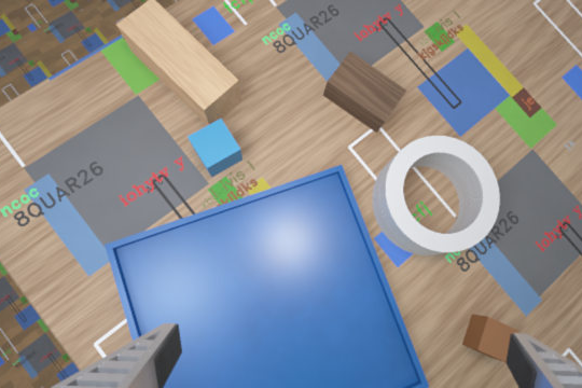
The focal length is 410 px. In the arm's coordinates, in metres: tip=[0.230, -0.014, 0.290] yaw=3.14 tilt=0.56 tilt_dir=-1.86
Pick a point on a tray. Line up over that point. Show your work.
Tray: at (271, 292)
Spot straight below the gripper: (290, 301)
Offset right in the image ≈ -0.019 m
Offset up in the image ≈ 0.008 m
Image right, in the arm's axes = (cos(yaw), sin(yaw)) = (cos(3.14), sin(3.14)) = (-1.000, 0.002)
Image up, in the arm's axes = (-sin(yaw), cos(yaw)) = (-0.002, -1.000)
Move = offset right × image right + offset up × image up = -0.019 × (-1.000, 0.002) + 0.008 × (-0.002, -1.000) = (0.019, -0.008) m
Goal = tip + move = (0.230, -0.014) + (0.019, -0.008) = (0.249, -0.022) m
Length of the move = √(0.019² + (-0.008)²) = 0.021 m
Lined up before moving (within 0.02 m)? 0.021 ≥ 0.02, so no
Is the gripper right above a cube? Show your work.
Cube: at (488, 336)
Spot straight below the gripper: (290, 301)
Offset right in the image ≈ 0.177 m
Offset up in the image ≈ -0.027 m
Image right, in the arm's axes = (cos(yaw), sin(yaw)) = (cos(3.14), sin(3.14)) = (-1.000, 0.002)
Image up, in the arm's axes = (-sin(yaw), cos(yaw)) = (-0.002, -1.000)
Move = offset right × image right + offset up × image up = 0.177 × (-1.000, 0.002) + (-0.027) × (-0.002, -1.000) = (-0.177, 0.027) m
Goal = tip + move = (0.230, -0.014) + (-0.177, 0.027) = (0.053, 0.013) m
Length of the move = √((-0.177)² + 0.027²) = 0.179 m
Lined up (within 0.02 m)? 0.179 ≥ 0.02, so no
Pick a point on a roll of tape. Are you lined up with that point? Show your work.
Roll of tape: at (466, 183)
Spot straight below the gripper: (290, 301)
Offset right in the image ≈ 0.167 m
Offset up in the image ≈ 0.116 m
Image right, in the arm's axes = (cos(yaw), sin(yaw)) = (cos(3.14), sin(3.14)) = (-1.000, 0.002)
Image up, in the arm's axes = (-sin(yaw), cos(yaw)) = (-0.002, -1.000)
Move = offset right × image right + offset up × image up = 0.167 × (-1.000, 0.002) + 0.116 × (-0.002, -1.000) = (-0.167, -0.116) m
Goal = tip + move = (0.230, -0.014) + (-0.167, -0.116) = (0.063, -0.130) m
Length of the move = √((-0.167)² + (-0.116)²) = 0.203 m
Lined up (within 0.02 m)? 0.203 ≥ 0.02, so no
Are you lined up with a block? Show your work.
Block: at (216, 148)
Spot straight below the gripper: (290, 301)
Offset right in the image ≈ -0.073 m
Offset up in the image ≈ 0.134 m
Image right, in the arm's axes = (cos(yaw), sin(yaw)) = (cos(3.14), sin(3.14)) = (-1.000, 0.002)
Image up, in the arm's axes = (-sin(yaw), cos(yaw)) = (-0.002, -1.000)
Move = offset right × image right + offset up × image up = -0.073 × (-1.000, 0.002) + 0.134 × (-0.002, -1.000) = (0.073, -0.134) m
Goal = tip + move = (0.230, -0.014) + (0.073, -0.134) = (0.303, -0.148) m
Length of the move = √(0.073² + (-0.134)²) = 0.153 m
Lined up (within 0.02 m)? 0.153 ≥ 0.02, so no
